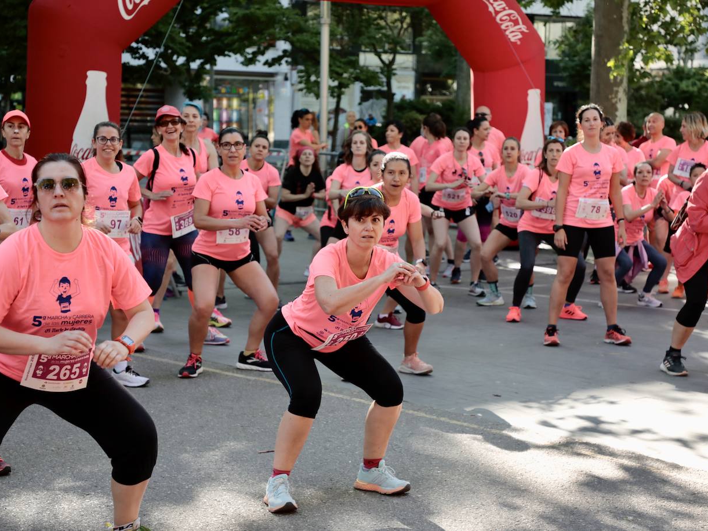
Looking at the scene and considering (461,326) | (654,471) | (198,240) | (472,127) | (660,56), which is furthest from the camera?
(660,56)

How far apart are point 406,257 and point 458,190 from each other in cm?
145

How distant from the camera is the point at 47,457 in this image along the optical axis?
5309 mm

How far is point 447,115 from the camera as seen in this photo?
34.6m

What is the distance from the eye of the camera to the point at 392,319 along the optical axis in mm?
9347

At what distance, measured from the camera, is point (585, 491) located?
4.85 metres

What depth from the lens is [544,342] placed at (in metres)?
8.57

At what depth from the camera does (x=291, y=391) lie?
453 centimetres

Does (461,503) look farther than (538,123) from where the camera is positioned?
No

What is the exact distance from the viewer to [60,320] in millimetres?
3651

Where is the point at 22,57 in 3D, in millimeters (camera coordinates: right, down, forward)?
(-8849, -5572, 26080)

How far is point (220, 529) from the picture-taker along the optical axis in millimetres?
4313

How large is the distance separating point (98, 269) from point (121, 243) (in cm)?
387

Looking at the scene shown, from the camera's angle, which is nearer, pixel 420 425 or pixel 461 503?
pixel 461 503

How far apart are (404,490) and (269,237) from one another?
534 centimetres

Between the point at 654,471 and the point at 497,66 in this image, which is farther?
the point at 497,66

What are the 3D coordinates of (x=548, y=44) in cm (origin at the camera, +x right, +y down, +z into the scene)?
(1011, -1151, 5039)

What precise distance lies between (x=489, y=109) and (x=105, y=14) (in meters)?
5.68

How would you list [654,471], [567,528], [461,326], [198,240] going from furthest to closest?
1. [461,326]
2. [198,240]
3. [654,471]
4. [567,528]

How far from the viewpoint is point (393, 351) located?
326 inches

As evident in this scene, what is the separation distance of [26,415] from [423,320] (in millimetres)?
2844

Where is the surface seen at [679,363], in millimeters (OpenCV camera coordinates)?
(2492, 753, 7403)

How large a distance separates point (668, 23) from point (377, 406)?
46.8 ft
